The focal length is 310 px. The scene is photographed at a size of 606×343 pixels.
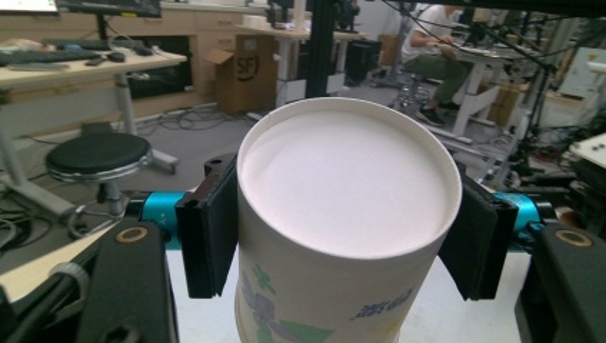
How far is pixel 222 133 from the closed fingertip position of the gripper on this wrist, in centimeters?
233.8

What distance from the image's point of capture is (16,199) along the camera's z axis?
1.424 metres

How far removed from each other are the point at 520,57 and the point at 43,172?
248.2 cm

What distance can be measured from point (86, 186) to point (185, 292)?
5.199 feet

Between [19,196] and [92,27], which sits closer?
[19,196]

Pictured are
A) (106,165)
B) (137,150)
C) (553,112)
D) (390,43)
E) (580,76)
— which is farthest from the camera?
(390,43)

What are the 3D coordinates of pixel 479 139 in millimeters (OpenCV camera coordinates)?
(1506, -273, 2637)

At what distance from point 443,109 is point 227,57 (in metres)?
2.075

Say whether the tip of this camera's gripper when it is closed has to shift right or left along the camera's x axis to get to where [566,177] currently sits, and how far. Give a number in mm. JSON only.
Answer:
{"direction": "right", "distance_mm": 307}

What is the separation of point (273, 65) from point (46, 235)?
2.052m

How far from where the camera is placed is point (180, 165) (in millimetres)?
1871

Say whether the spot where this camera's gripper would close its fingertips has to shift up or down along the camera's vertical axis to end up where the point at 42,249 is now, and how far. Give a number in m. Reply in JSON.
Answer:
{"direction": "down", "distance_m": 0.295}

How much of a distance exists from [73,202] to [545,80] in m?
2.308

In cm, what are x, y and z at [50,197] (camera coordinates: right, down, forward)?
(-111.1, 11.8, 135.4)

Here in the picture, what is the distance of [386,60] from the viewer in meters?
5.112

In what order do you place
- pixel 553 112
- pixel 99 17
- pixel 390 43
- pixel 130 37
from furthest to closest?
1. pixel 390 43
2. pixel 553 112
3. pixel 130 37
4. pixel 99 17

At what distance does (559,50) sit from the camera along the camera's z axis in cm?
138.9

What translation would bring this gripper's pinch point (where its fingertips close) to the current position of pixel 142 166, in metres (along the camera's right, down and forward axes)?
(-0.576, -0.024, 0.975)

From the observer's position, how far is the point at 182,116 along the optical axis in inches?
102.25

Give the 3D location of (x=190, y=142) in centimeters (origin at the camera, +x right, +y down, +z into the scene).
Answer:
(-78.5, -20.3, 216.6)

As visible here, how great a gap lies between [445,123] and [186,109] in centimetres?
234.7

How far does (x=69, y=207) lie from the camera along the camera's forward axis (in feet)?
4.262

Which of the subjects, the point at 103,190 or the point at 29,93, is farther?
the point at 29,93

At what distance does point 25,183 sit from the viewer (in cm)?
141.6

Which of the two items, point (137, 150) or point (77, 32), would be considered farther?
point (77, 32)

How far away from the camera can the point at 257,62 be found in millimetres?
2605

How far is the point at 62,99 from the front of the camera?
1526mm
